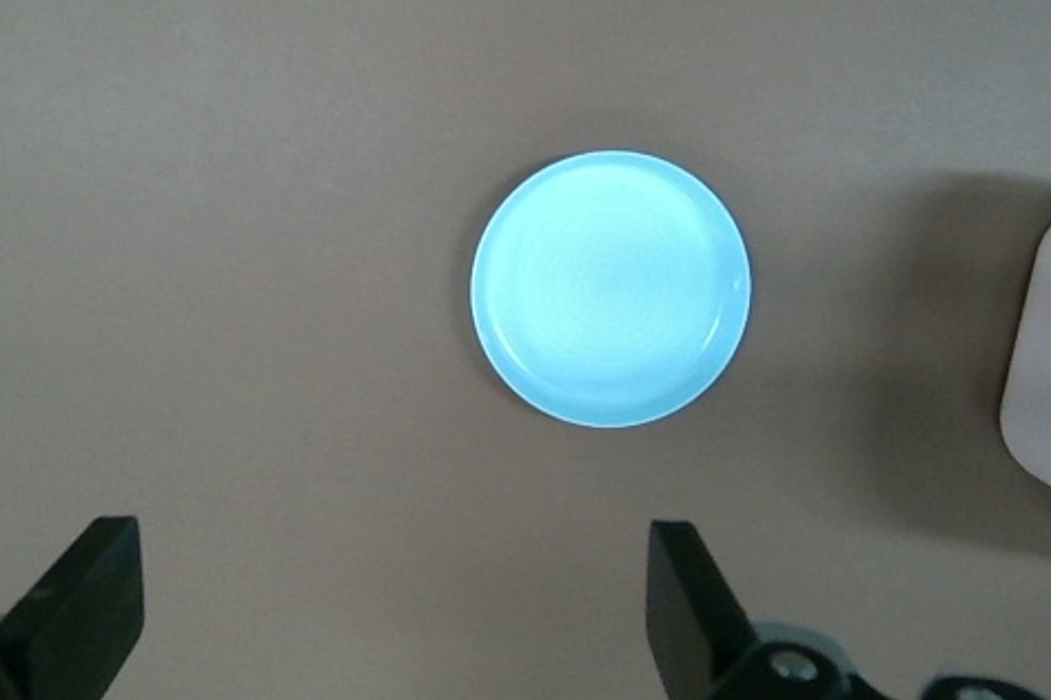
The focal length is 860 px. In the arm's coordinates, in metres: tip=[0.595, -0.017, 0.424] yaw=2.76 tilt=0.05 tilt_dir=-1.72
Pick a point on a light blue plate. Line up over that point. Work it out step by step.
Light blue plate: at (610, 280)
Spot straight below the gripper: (442, 309)
Error right in the picture ≈ 0.115 m
Error up in the picture ≈ 0.018 m
Picture right, in the arm's axes = (cos(yaw), sin(yaw)) = (cos(2.76), sin(2.76)) = (-0.928, 0.372)
Picture up, in the arm's axes = (-sin(yaw), cos(yaw)) = (-0.372, -0.928)
Move = error right × picture right + error up × picture up = 0.115 × (-0.928, 0.372) + 0.018 × (-0.372, -0.928) = (-0.113, 0.026) m
New position = tip + move = (0.595, -0.017) + (-0.113, 0.026) = (0.482, 0.009) m
Length of the move = √((-0.113)² + 0.026²) = 0.116 m
Lined up before the move (within 0.02 m)? 0.116 ≥ 0.02, so no
